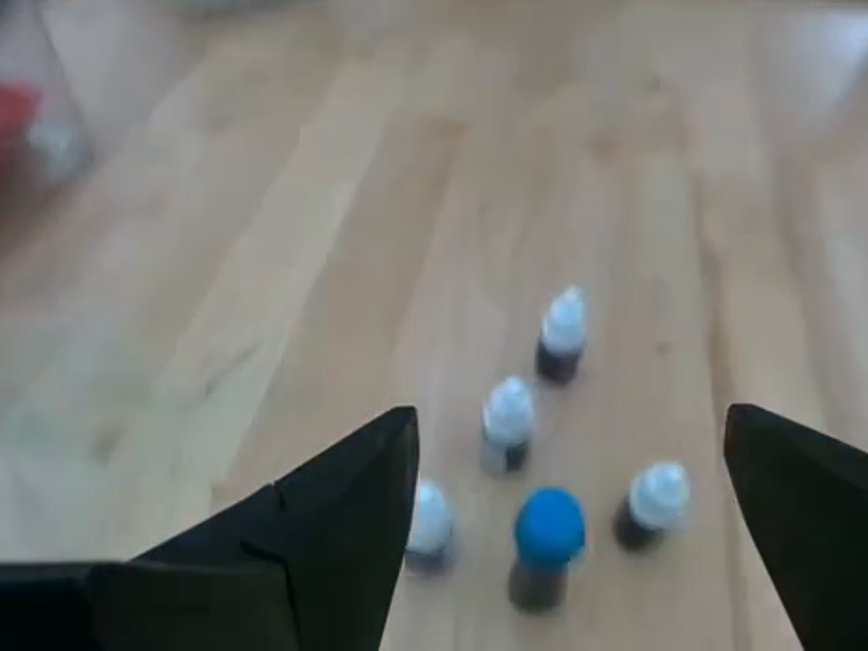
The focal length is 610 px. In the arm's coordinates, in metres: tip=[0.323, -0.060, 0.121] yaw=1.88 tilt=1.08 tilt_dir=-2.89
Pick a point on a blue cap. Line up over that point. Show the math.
Blue cap: at (550, 528)
Where the gripper would land: (523, 572)
Error right in the picture ~ 0.006 m
Error up in the picture ~ 0.009 m
Picture right, in the arm's axes = (cos(yaw), sin(yaw)) = (cos(1.88), sin(1.88)) = (-0.304, 0.953)
Picture up, in the arm's axes = (-sin(yaw), cos(yaw)) = (-0.953, -0.304)
Move = error right * picture right + error up * picture up = 0.006 * (-0.304, 0.953) + 0.009 * (-0.953, -0.304) = (-0.010, 0.003) m
Goal = tip + move = (0.323, -0.060) + (-0.010, 0.003) = (0.313, -0.057) m
Distance to move = sqrt((-0.010)**2 + 0.003**2) = 0.010 m
Already lined up (within 0.02 m)? 0.010 < 0.02, so yes
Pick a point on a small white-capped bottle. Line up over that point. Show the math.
Small white-capped bottle: at (507, 415)
Where the gripper would land: (523, 572)
Error right in the picture ~ -0.005 m
Error up in the picture ~ 0.058 m
Picture right, in the arm's axes = (cos(yaw), sin(yaw)) = (cos(1.88), sin(1.88)) = (-0.304, 0.953)
Picture up, in the arm's axes = (-sin(yaw), cos(yaw)) = (-0.953, -0.304)
Move = error right * picture right + error up * picture up = -0.005 * (-0.304, 0.953) + 0.058 * (-0.953, -0.304) = (-0.054, -0.022) m
Goal = tip + move = (0.323, -0.060) + (-0.054, -0.022) = (0.269, -0.082) m
Distance to move = sqrt((-0.054)**2 + (-0.022)**2) = 0.058 m
Already lined up (within 0.02 m)? 0.058 >= 0.02, so no
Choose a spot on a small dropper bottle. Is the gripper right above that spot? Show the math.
Small dropper bottle: at (649, 516)
Where the gripper would land: (523, 572)
Error right in the picture ~ 0.043 m
Error up in the picture ~ 0.026 m
Picture right, in the arm's axes = (cos(yaw), sin(yaw)) = (cos(1.88), sin(1.88)) = (-0.304, 0.953)
Picture up, in the arm's axes = (-sin(yaw), cos(yaw)) = (-0.953, -0.304)
Move = error right * picture right + error up * picture up = 0.043 * (-0.304, 0.953) + 0.026 * (-0.953, -0.304) = (-0.038, 0.033) m
Goal = tip + move = (0.323, -0.060) + (-0.038, 0.033) = (0.285, -0.027) m
Distance to move = sqrt((-0.038)**2 + 0.033**2) = 0.050 m
Lined up (within 0.02 m)? 0.050 >= 0.02, so no
